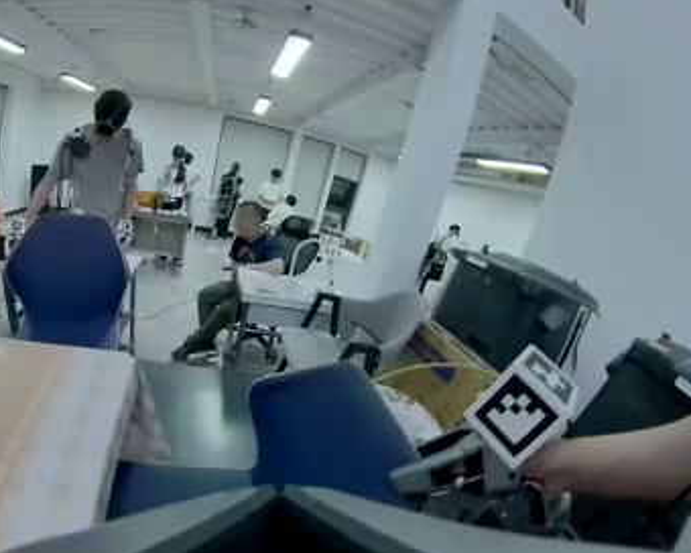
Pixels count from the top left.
pixel [80, 440] observed depth = 30 cm
pixel [513, 303] observed depth = 115 cm
pixel [289, 127] observed depth = 512 cm
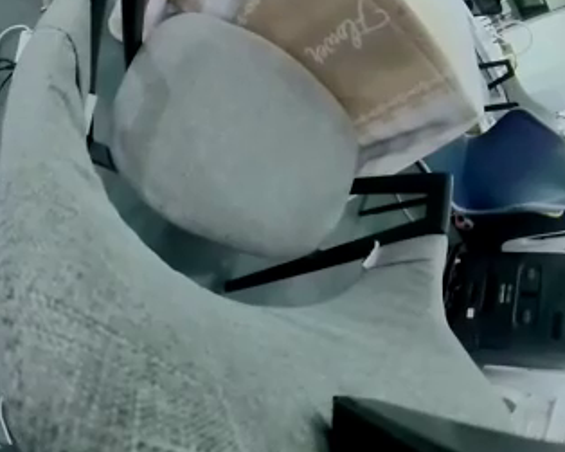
pixel [218, 35] observed depth = 40 cm
pixel [380, 170] observed depth = 64 cm
pixel [360, 168] observed depth = 68 cm
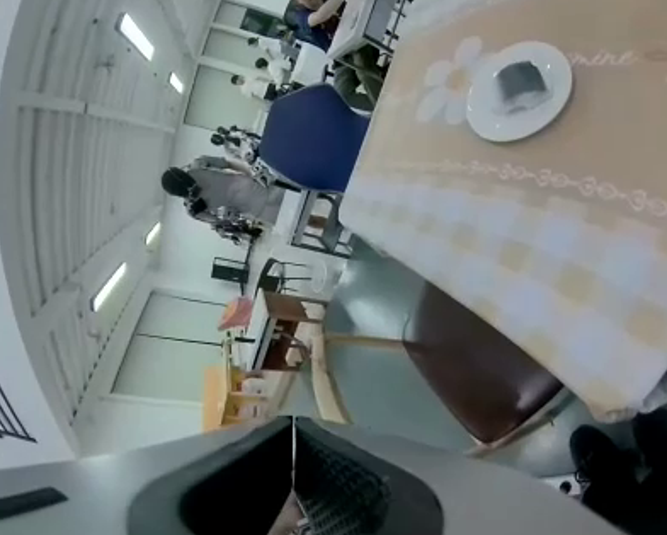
pixel [145, 75] observed depth = 278 cm
pixel [126, 82] observed depth = 236 cm
pixel [92, 348] observed depth = 281 cm
